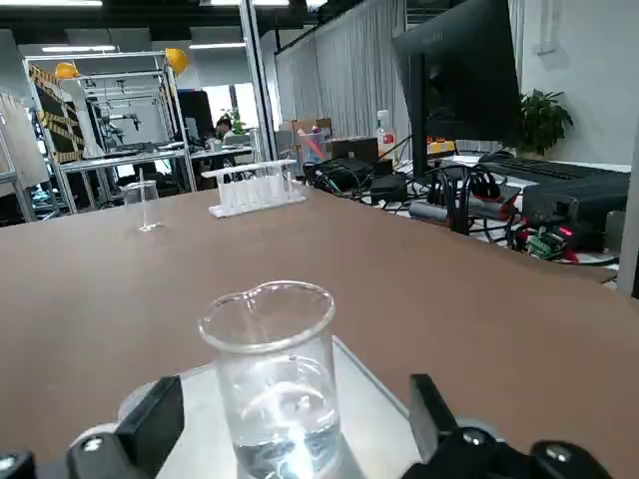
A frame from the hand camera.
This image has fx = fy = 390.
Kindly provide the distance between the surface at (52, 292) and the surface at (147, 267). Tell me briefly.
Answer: About 0.125 m apart.
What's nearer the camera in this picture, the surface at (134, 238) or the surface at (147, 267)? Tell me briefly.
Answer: The surface at (147, 267) sits closer.
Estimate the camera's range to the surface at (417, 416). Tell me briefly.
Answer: Estimated at 0.125 m.
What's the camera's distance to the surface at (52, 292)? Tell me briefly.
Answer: Looks like 0.531 m.
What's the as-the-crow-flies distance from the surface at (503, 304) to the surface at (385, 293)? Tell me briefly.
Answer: Somewhere around 0.115 m.
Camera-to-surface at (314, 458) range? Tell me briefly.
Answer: 0.177 m from the camera.
